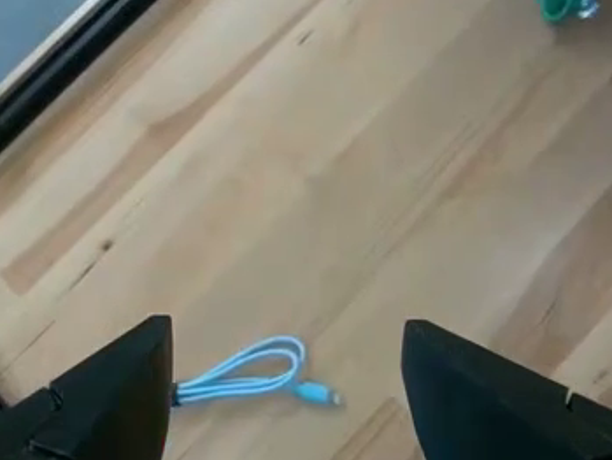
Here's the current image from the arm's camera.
- Next, the distance between the table at (x=407, y=162) and the spot at (x=251, y=450).
1) 37.8 cm
2) 20.4 cm
3) 70.2 cm
4) 11.0 cm
- 2)
- Next, the distance between the spot at (x=588, y=95) and the spot at (x=120, y=388).
1) 84.8 cm
2) 38.8 cm
- 2)
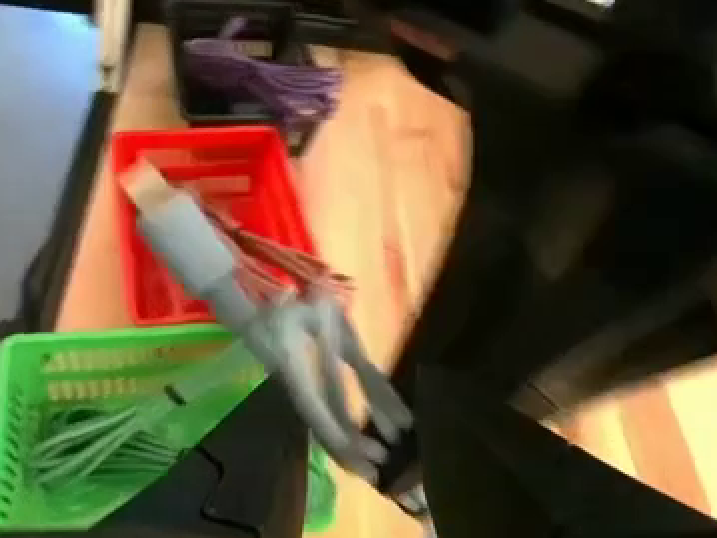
- Next, the distance between the spot at (x=688, y=397) and the spot at (x=570, y=355).
1) 77.6 cm
2) 39.2 cm
- 2)
- Next, the distance between the green basket at (x=88, y=441) and the spot at (x=700, y=377).
1) 40.5 cm
2) 80.6 cm
- 1)
